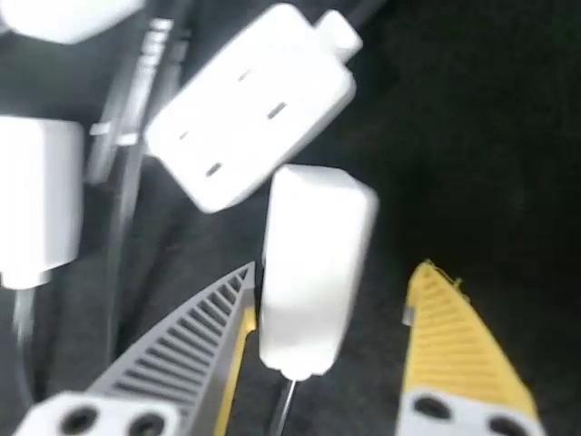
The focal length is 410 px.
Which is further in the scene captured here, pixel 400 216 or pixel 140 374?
pixel 400 216

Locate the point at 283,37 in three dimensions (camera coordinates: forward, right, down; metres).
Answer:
(0.099, 0.001, -0.042)

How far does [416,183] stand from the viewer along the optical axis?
0.373 ft

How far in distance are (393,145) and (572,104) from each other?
4.3 cm

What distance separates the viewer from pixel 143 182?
0.131 metres

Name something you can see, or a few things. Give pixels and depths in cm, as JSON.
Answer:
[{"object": "white outlet socket", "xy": [251, 109], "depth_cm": 10.3}, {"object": "white plug", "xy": [313, 272], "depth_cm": 10.6}]

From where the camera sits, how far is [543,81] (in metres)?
0.102

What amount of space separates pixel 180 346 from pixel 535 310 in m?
0.095

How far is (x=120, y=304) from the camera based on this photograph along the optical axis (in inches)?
5.60

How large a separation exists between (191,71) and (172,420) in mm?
92

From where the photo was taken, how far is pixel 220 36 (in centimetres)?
11.7

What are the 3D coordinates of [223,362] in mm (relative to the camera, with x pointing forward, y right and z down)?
(92, -13, 33)

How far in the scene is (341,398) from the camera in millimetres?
132

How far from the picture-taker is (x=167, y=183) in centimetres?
12.9

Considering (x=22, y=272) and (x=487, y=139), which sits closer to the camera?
(x=487, y=139)

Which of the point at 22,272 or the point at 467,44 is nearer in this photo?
the point at 467,44

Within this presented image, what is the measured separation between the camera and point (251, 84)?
10.2 cm
